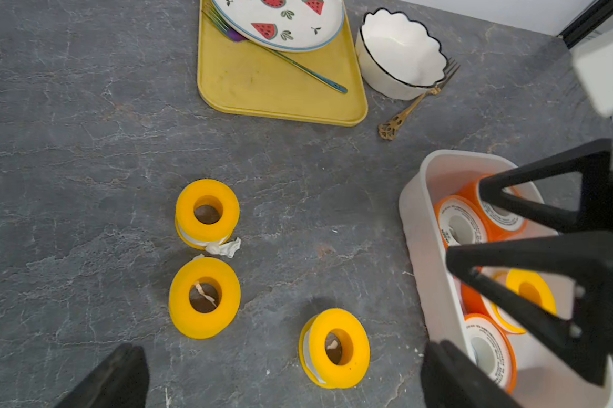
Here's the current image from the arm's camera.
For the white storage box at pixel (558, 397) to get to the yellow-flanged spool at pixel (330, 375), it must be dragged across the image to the left.
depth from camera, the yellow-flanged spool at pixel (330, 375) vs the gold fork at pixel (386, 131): closer
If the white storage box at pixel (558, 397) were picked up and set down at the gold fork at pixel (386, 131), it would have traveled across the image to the left.
